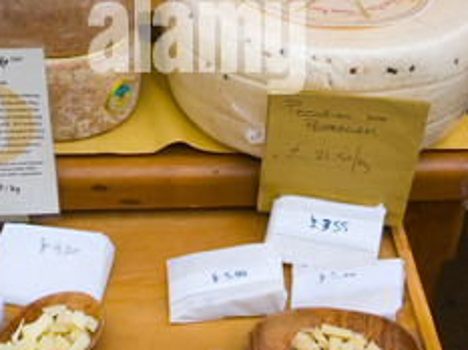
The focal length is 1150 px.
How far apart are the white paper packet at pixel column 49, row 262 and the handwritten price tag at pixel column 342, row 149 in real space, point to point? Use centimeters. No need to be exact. I get 32 cm.
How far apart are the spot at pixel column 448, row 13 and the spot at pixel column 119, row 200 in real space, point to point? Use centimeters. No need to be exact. I get 41 cm.
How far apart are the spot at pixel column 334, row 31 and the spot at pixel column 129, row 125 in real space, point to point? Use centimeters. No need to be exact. I get 26 cm.
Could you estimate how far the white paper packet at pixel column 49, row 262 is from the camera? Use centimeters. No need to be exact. Somewhere near 118 cm.
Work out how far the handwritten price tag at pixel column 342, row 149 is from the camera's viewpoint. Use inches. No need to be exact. Its depth is about 47 in.
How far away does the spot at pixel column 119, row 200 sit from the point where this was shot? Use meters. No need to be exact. Somewhere near 1.26 m.
